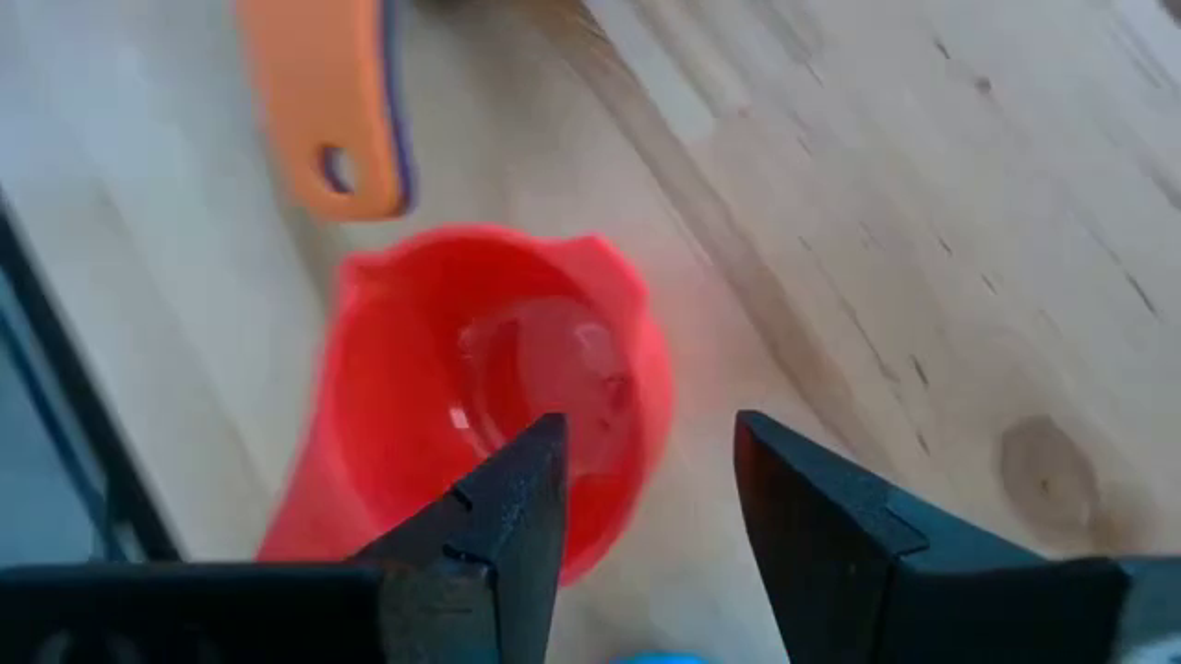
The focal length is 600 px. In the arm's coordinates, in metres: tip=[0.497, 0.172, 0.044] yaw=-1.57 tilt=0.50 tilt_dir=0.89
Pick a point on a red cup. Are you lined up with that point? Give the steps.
Red cup: at (482, 397)
Going straight down, the gripper lands at: (661, 434)
Gap right in the image ~ -0.059 m
Gap up in the image ~ -0.001 m
Image right, in the arm's axes = (cos(yaw), sin(yaw)) = (cos(-1.57), sin(-1.57)) = (0.001, -1.000)
Image up, in the arm's axes = (-sin(yaw), cos(yaw)) = (1.000, 0.001)
Move = gap right * image right + gap up * image up = -0.059 * (0.001, -1.000) + (-0.001) * (1.000, 0.001) = (-0.001, 0.059) m
Target = tip + move = (0.497, 0.172) + (-0.001, 0.059) = (0.496, 0.231) m
Distance to move = sqrt((-0.001)**2 + 0.059**2) = 0.059 m
Lined up (within 0.02 m)? 0.059 >= 0.02, so no
